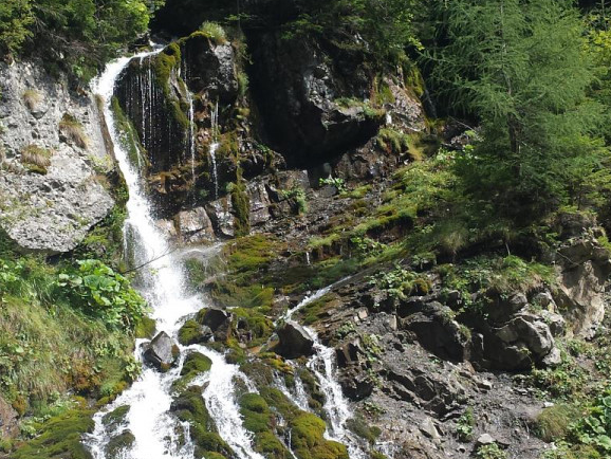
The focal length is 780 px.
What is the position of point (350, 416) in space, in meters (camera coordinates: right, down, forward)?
(0.63, 2.68, 11.31)

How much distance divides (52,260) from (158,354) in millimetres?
3048

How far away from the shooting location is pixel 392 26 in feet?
69.5

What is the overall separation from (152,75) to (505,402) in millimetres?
10733

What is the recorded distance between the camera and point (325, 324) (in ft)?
42.4

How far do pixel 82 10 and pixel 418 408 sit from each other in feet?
34.1

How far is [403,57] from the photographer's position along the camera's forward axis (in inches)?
864

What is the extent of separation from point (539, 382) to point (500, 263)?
2130 millimetres

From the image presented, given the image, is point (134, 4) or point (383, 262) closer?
point (383, 262)

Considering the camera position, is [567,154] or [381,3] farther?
[381,3]

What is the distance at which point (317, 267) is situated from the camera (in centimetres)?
1512

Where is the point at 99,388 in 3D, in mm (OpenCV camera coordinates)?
(-3023, 2336, 11241)

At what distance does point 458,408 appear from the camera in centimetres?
1183

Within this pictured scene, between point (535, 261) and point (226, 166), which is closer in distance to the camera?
point (535, 261)

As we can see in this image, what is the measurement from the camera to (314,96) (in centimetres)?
1954

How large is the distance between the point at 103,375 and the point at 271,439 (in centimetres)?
296

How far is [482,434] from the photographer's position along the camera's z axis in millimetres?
11488

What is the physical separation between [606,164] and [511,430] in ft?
22.8

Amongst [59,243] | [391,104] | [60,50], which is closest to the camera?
[59,243]

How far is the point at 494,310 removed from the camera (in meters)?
13.0

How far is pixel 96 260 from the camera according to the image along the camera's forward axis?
14.0 m

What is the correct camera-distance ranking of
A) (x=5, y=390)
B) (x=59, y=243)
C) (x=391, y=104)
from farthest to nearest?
1. (x=391, y=104)
2. (x=59, y=243)
3. (x=5, y=390)

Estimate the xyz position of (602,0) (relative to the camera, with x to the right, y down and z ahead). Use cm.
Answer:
(808, -628, 2234)
